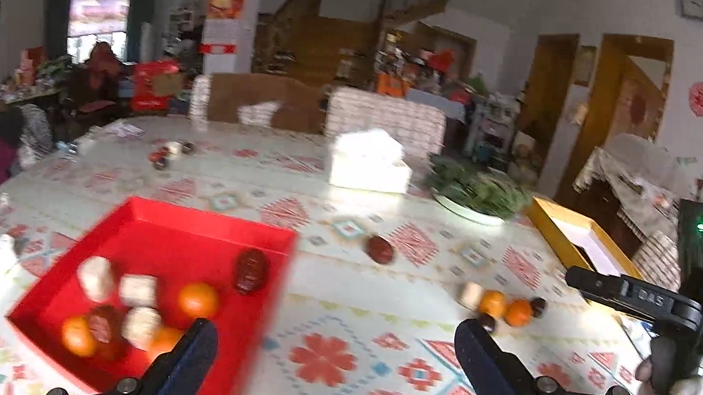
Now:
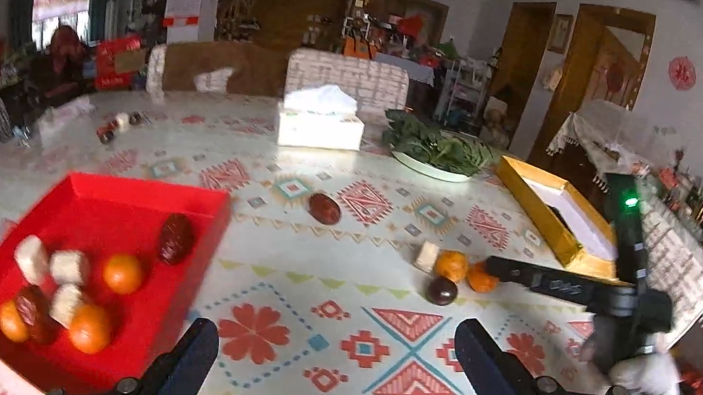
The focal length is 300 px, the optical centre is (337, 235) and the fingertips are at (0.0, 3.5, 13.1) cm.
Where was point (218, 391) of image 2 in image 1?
out of view
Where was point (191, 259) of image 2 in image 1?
[266, 292]
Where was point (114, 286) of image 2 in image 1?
[191, 312]
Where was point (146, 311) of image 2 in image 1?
[224, 337]
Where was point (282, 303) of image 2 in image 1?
[348, 334]
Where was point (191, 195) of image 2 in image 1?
[260, 231]
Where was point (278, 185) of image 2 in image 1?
[335, 225]
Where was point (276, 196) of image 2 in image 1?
[334, 235]
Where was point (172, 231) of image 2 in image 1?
[251, 265]
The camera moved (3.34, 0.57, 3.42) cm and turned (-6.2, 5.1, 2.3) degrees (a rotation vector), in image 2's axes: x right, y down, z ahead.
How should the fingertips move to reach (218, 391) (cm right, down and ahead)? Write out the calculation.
Same point in image 1: out of view, so can't triangulate
Depth by eye ≈ 16.4 cm
Right of the camera ≈ -7.7 cm
Down from the camera ≈ 10.1 cm
Offset = (right, down, depth) - fingertips = (-7.7, 10.1, 16.4) - (0.0, 3.5, 13.1) = (-7.7, 6.6, 3.3) cm
If I closed now, would that point be between the fingertips? no
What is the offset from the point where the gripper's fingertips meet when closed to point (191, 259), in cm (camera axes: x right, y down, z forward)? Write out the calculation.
Same point in image 1: (266, 292)
Lens distortion: too large to triangulate
Depth by eye ≈ 20.1 cm
Right of the camera ≈ -10.7 cm
Down from the camera ≈ 1.8 cm
Offset = (right, down, depth) - fingertips = (-10.7, 1.8, 20.1) - (0.0, 3.5, 13.1) = (-10.7, -1.7, 7.0) cm
If I closed now, would that point be between the fingertips? no
